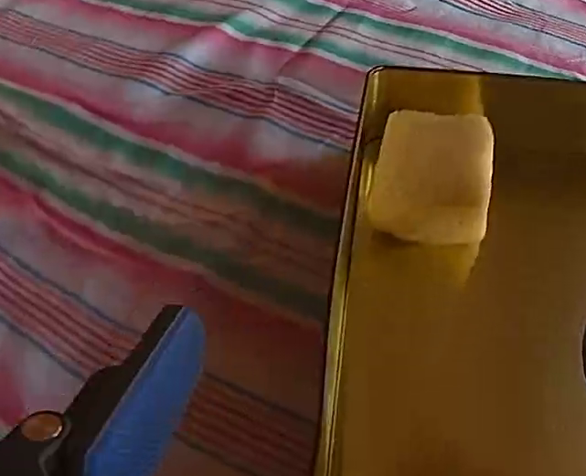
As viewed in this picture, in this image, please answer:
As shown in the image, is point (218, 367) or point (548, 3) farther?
point (548, 3)

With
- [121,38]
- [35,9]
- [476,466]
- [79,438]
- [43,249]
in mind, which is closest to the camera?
[79,438]

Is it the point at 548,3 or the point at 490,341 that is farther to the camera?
the point at 548,3

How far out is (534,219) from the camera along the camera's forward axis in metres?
0.273

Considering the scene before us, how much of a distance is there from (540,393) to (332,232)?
126 mm

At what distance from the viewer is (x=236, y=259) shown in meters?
0.271

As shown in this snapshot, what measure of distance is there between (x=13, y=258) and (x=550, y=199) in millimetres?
290

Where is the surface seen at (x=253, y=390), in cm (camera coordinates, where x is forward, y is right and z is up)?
(23.1, -1.8, -6.4)

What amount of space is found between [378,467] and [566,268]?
13.5 cm

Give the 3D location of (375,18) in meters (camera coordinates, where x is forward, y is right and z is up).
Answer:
(0.390, 0.058, 0.162)

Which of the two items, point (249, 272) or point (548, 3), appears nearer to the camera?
point (249, 272)

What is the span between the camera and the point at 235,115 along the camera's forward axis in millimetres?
333

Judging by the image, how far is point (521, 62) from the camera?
35.5 centimetres

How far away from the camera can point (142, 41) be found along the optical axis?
1.260ft

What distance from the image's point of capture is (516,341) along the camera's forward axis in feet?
0.768

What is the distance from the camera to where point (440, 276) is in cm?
25.7

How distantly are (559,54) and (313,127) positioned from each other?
199mm

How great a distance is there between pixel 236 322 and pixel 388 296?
69 millimetres

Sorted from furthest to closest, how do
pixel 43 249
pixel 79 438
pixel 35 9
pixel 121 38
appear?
pixel 35 9 > pixel 121 38 > pixel 43 249 > pixel 79 438

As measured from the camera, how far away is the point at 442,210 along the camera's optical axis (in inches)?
9.72

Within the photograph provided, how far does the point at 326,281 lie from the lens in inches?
10.28

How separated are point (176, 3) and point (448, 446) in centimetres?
37.0

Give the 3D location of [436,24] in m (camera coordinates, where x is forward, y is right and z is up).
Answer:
(0.383, 0.104, 0.157)
